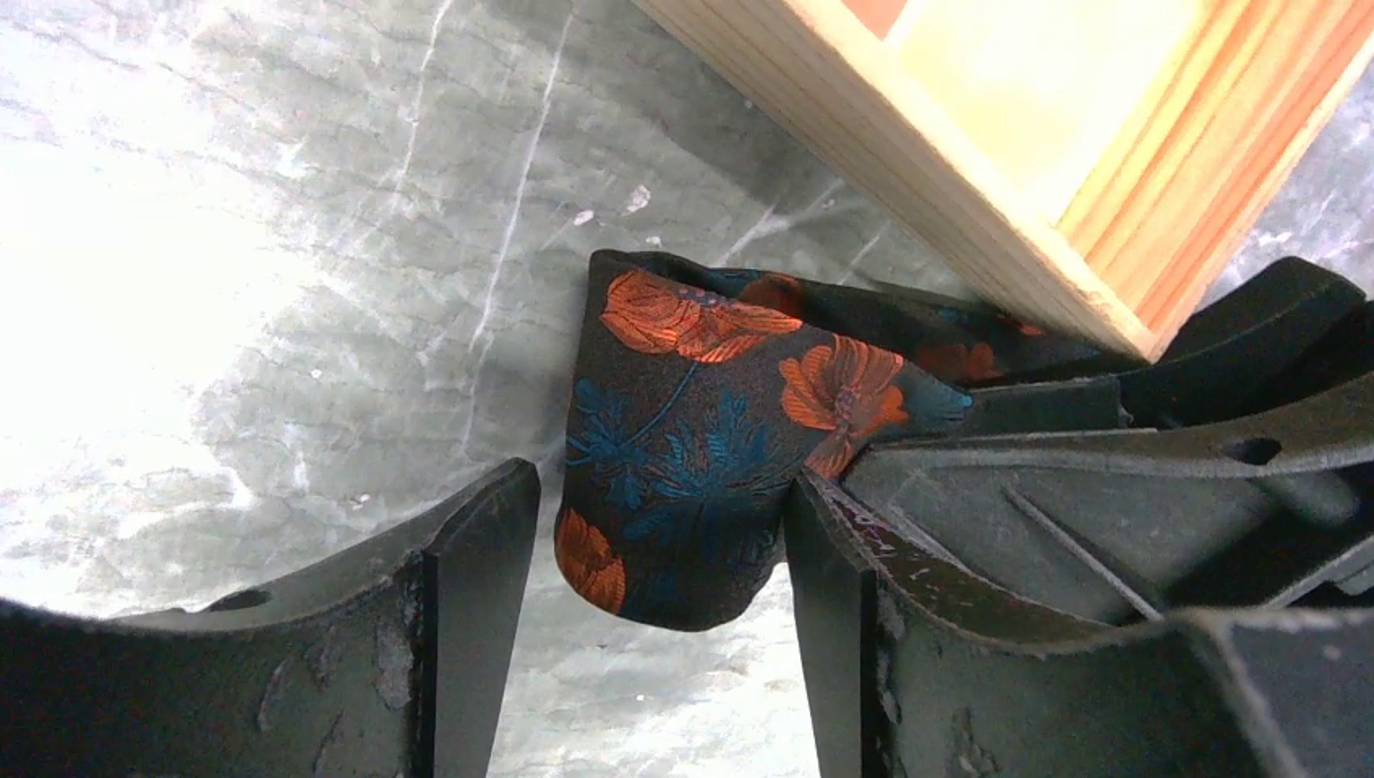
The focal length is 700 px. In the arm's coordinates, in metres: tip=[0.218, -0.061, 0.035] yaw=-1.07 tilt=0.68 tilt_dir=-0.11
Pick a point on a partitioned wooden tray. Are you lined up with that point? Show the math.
Partitioned wooden tray: at (1075, 133)
Going straight down, the gripper lands at: (656, 475)
Error right in the image ≈ 0.133 m
Error up in the image ≈ 0.071 m
Image right, in the arm's axes = (cos(yaw), sin(yaw)) = (cos(-1.07), sin(-1.07)) = (0.480, -0.877)
Image up, in the arm's axes = (-sin(yaw), cos(yaw)) = (0.877, 0.480)
Move = error right × image right + error up × image up = 0.133 × (0.480, -0.877) + 0.071 × (0.877, 0.480) = (0.126, -0.083) m
Goal = tip + move = (0.218, -0.061) + (0.126, -0.083) = (0.344, -0.144) m
Distance to move = √(0.126² + (-0.083)²) = 0.151 m
Lined up (within 0.02 m)? 0.151 ≥ 0.02, so no
